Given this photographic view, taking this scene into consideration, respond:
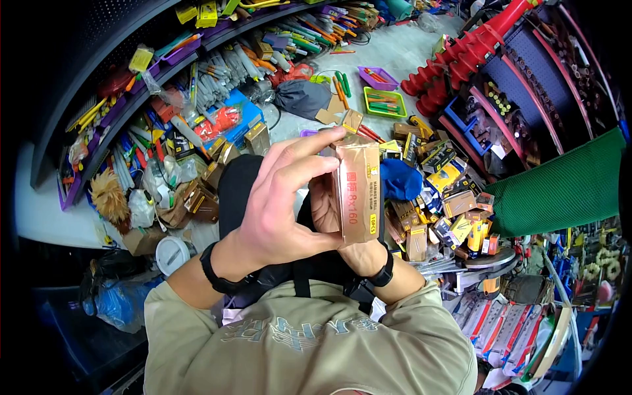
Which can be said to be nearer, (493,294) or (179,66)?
(179,66)

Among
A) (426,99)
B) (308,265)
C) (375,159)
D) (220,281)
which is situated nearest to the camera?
(375,159)

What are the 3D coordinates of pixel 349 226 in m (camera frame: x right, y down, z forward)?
(0.020, 0.028, 0.174)

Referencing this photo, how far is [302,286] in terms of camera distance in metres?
0.41

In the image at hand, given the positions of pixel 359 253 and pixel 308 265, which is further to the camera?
pixel 308 265

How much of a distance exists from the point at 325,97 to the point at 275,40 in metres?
0.46

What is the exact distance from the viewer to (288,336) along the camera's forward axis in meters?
0.25

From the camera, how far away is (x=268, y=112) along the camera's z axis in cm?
105.1

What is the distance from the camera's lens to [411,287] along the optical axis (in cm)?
34.8

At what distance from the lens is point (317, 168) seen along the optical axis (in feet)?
0.46

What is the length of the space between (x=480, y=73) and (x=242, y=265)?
5.369ft

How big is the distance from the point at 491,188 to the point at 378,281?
3.891 feet

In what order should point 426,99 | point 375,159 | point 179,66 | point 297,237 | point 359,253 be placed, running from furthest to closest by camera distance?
point 426,99, point 179,66, point 359,253, point 297,237, point 375,159

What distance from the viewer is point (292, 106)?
1.01 metres

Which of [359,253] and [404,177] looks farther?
[404,177]

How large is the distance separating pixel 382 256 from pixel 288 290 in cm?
22.2

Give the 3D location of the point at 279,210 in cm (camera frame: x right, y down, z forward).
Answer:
(-3.5, 1.1, 14.7)

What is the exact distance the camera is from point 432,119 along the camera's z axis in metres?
1.22

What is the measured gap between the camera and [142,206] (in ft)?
1.84

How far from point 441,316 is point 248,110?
1.03 m

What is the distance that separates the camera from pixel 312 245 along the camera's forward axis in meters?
0.19

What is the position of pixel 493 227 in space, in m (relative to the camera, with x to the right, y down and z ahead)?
(1.012, 0.200, 0.906)

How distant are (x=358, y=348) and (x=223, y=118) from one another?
0.96m
